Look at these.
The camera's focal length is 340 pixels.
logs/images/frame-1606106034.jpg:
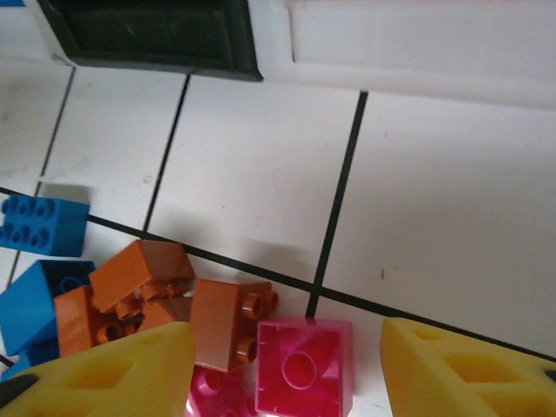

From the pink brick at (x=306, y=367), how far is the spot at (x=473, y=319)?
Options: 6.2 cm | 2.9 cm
6.2 cm
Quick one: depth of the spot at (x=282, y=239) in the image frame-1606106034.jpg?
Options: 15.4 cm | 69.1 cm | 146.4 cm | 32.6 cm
15.4 cm
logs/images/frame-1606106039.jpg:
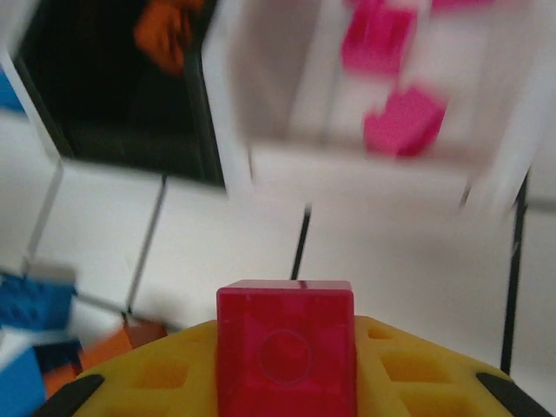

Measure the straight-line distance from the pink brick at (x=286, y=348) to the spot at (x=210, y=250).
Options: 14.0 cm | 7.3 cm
14.0 cm
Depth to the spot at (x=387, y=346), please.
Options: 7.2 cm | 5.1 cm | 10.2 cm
7.2 cm
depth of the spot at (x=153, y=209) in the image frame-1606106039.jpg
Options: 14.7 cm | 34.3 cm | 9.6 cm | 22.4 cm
22.4 cm
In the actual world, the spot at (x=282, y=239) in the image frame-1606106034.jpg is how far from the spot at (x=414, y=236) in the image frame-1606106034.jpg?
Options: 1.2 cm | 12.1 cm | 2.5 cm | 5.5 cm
5.5 cm
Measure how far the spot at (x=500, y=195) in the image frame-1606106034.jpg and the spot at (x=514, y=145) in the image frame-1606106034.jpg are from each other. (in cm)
1.9 cm.
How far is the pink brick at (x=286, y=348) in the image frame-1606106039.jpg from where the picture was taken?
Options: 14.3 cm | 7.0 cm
7.0 cm
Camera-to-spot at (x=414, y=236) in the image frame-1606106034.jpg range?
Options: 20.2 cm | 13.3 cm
13.3 cm
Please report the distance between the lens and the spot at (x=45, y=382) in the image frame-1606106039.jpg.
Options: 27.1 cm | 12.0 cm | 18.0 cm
18.0 cm
